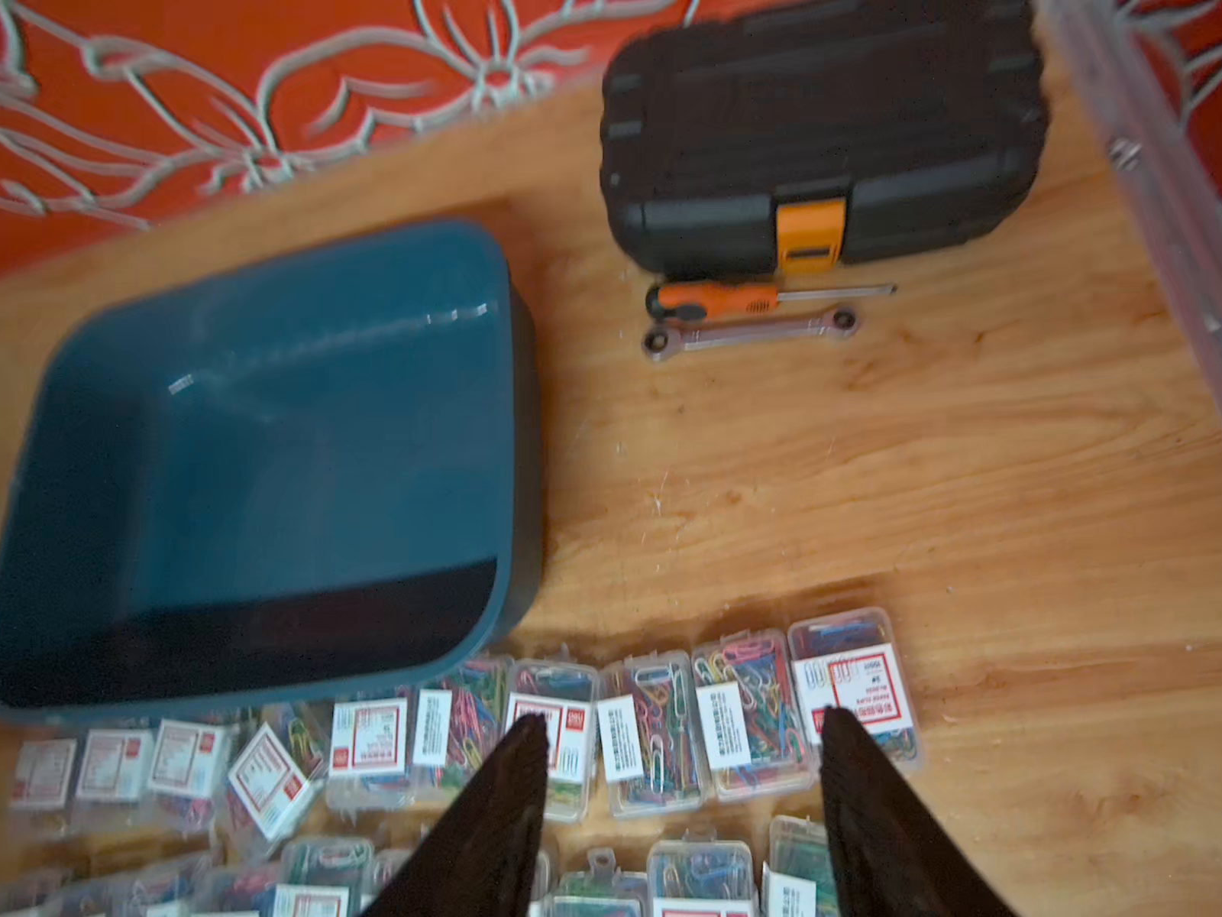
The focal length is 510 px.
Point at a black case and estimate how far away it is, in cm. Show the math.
Position in the image: (817, 134)
Endpoints: (601, 192), (1045, 97)
Span in pixels = √((1045 − 601)² + (192 − 97)²) = 454 px
True span ≈ 23.9 cm
Distance from the camera = focal length × true span / span in pixels = 510 × 23.9 / 454 = 26.8 cm
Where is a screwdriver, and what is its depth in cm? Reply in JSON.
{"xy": [762, 297], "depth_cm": 32.3}
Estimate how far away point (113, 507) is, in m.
0.37
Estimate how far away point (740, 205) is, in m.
0.28
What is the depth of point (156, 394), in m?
0.40
